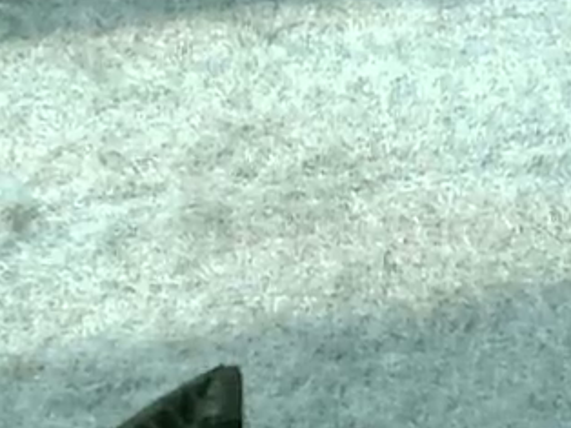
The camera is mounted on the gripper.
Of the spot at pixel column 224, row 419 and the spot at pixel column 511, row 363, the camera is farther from the spot at pixel column 511, row 363.
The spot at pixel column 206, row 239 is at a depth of 0.189 m.
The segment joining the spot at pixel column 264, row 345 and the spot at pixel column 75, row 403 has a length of 0.041 m.
